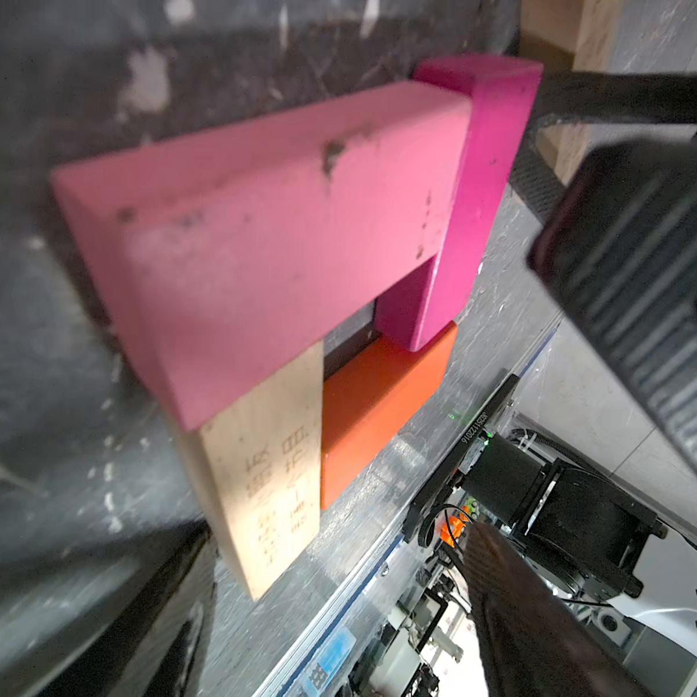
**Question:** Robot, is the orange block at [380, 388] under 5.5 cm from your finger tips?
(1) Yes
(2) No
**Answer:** 1

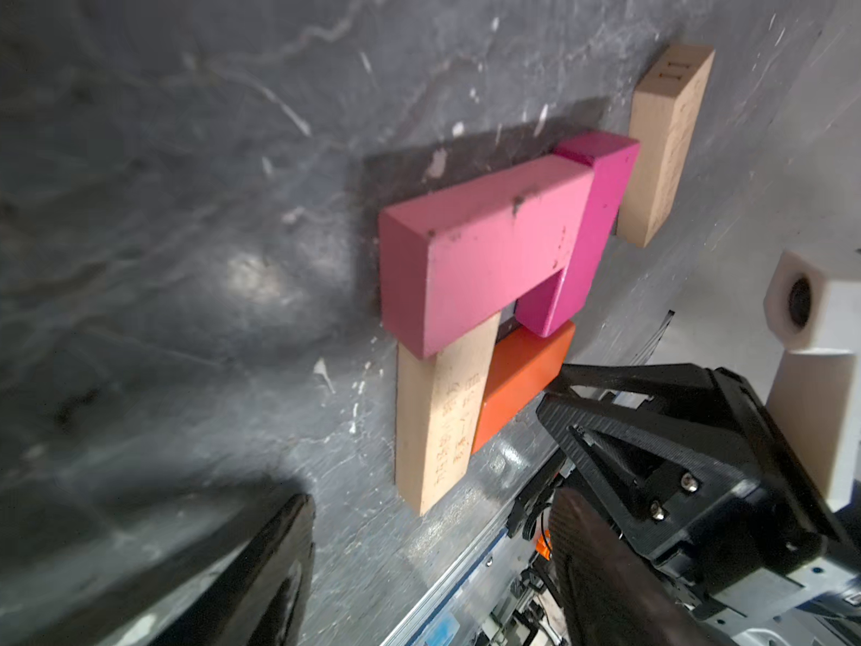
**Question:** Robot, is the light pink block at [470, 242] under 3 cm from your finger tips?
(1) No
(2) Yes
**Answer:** 1

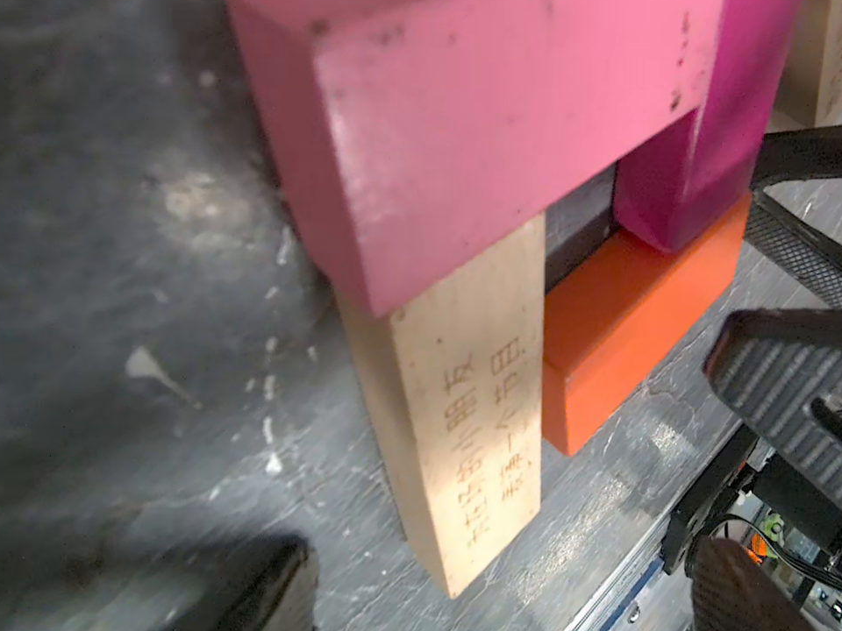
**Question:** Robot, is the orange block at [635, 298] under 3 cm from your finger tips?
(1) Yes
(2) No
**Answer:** 2

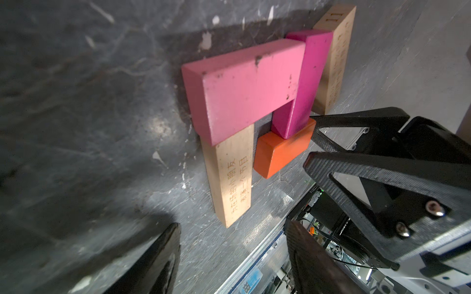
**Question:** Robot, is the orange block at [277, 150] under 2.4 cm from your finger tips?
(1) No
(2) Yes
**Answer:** 1

